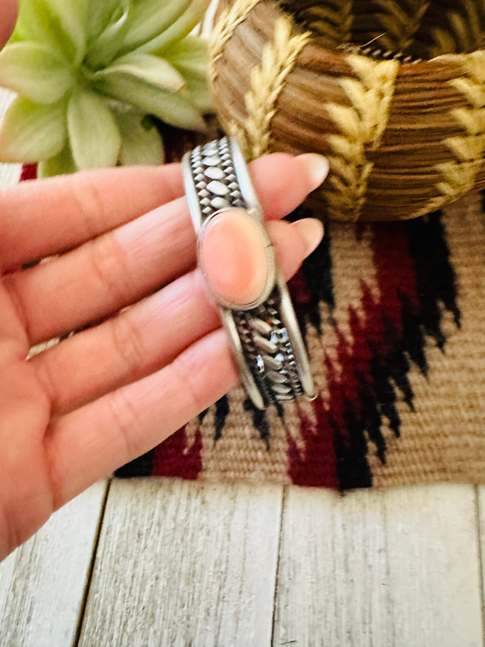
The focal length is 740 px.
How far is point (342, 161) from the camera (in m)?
0.171
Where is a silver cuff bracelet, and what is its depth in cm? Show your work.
Pixel: (273, 308)
Opposite edges: (207, 145), (285, 401)
Apparent size = sqrt((285 - 207)^2 + (401 - 145)^2) = 268 px
True size ≈ 6.2 cm
Depth = focal length * true size / apparent size = 740 * 6.2 / 268 = 17.1 cm
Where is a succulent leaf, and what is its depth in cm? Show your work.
Pixel: (154, 101)
Opposite edges: (103, 80), (204, 124)
Apparent size = sqrt((204 - 103)^2 + (124 - 80)^2) = 110 px
True size ≈ 3.1 cm
Depth = focal length * true size / apparent size = 740 * 3.1 / 110 = 20.9 cm
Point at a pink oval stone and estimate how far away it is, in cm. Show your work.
Pixel: (235, 257)
Opposite edges: (226, 211), (244, 305)
Apparent size = sqrt((244 - 226)^2 + (305 - 211)^2) = 96 px
True size ≈ 2.1 cm
Depth = focal length * true size / apparent size = 740 * 2.1 / 96 = 16.2 cm
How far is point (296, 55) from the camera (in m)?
0.161
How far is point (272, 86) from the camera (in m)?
0.165
